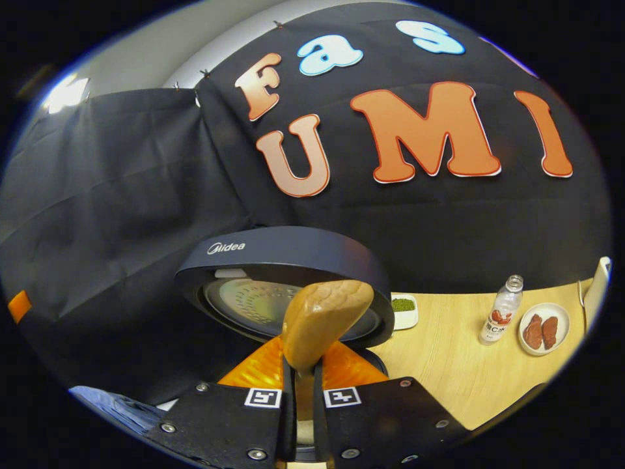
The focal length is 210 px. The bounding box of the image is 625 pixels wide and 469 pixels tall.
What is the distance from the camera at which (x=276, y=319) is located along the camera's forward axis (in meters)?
0.224

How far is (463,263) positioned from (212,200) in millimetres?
989

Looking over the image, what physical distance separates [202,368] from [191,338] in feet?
0.709

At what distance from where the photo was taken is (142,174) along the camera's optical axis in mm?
609

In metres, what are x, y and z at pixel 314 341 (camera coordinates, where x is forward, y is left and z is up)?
(0.086, -0.001, -0.057)

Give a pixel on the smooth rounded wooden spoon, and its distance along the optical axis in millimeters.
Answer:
[323,319], 81 millimeters

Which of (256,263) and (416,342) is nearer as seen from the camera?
(256,263)

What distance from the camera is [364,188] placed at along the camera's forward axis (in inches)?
23.70

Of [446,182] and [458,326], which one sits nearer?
[458,326]

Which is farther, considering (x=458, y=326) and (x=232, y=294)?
(x=458, y=326)

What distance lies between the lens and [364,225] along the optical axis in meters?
0.656

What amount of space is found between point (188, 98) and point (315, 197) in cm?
92.2

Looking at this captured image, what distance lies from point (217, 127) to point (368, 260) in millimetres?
927

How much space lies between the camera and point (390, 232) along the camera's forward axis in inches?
24.11

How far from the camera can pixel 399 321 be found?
467 mm

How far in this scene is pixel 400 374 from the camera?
0.306 meters

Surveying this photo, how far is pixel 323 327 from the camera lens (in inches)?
3.27

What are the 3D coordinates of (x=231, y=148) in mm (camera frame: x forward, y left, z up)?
(763, 334, 410)
